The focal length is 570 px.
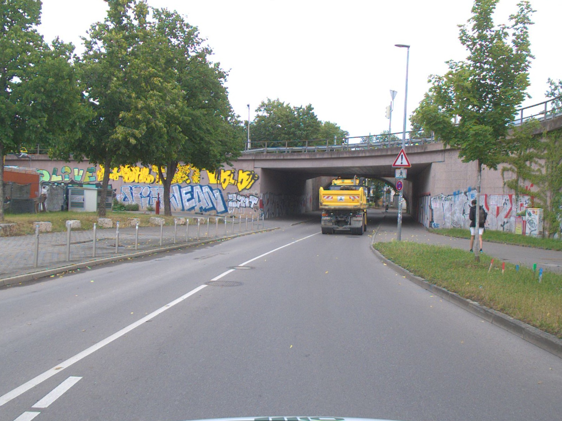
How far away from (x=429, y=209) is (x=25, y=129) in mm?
26639

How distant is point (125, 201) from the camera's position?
5511 cm

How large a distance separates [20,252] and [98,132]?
18.0 m

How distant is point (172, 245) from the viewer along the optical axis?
845 inches

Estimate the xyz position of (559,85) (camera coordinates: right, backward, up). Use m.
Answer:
(36.04, -73.98, 15.42)

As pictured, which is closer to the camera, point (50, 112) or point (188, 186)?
point (50, 112)

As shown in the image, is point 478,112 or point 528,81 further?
point 478,112

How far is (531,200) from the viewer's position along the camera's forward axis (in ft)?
98.1

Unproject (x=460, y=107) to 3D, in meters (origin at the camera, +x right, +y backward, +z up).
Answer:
(4.58, -14.56, 2.50)

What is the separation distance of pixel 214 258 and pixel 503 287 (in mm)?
9815

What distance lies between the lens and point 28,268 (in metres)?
12.5

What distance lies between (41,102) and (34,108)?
1.90 ft

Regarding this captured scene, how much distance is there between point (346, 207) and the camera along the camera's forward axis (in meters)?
32.7

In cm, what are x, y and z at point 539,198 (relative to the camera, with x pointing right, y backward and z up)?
(1321, -2923, 60)

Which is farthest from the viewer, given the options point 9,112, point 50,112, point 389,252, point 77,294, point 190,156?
point 190,156

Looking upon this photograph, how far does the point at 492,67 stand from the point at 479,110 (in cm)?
115

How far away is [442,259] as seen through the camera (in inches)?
612

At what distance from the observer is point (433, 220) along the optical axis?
38493mm

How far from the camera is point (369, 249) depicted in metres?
23.1

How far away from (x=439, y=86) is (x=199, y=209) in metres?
40.0

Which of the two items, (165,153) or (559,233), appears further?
(165,153)

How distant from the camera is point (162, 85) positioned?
31.2 m

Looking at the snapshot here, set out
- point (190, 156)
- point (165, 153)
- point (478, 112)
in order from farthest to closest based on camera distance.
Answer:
1. point (190, 156)
2. point (165, 153)
3. point (478, 112)
